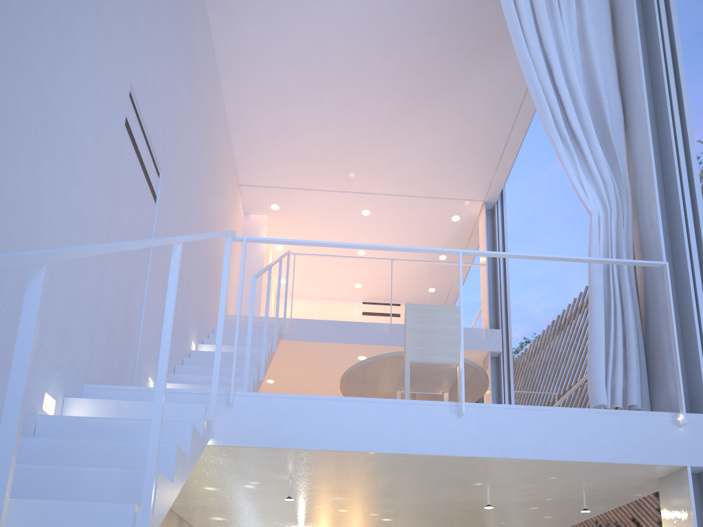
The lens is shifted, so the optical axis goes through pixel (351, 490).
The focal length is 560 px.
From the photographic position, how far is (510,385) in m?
3.72

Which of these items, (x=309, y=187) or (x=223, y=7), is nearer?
(x=223, y=7)

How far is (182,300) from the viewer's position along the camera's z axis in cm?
260

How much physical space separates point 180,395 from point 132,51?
122cm

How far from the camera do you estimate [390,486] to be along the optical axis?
1984mm

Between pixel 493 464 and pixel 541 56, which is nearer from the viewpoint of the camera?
pixel 493 464

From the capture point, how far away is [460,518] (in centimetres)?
250

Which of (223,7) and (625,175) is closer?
(625,175)

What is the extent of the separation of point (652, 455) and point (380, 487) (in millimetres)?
854

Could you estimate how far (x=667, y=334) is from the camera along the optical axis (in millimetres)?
1763

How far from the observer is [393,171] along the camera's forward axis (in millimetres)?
3799

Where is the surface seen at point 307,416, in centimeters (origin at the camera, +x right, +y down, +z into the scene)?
(-12, -21, 161)

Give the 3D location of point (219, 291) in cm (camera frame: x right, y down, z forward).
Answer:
(-80, -120, 342)

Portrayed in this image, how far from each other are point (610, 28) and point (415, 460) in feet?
6.34

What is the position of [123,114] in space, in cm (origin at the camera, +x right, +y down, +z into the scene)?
(-73, -120, 180)

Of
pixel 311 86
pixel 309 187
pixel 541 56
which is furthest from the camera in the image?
pixel 309 187

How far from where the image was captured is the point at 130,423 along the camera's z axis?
4.43 feet

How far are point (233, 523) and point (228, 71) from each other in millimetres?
2523

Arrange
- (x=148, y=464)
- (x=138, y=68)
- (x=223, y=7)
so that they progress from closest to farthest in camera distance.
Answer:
(x=148, y=464)
(x=138, y=68)
(x=223, y=7)

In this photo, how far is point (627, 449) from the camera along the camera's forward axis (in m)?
1.64

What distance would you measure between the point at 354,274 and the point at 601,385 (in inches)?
140

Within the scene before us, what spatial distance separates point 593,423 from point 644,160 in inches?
40.1

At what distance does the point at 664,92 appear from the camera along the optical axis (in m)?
1.98
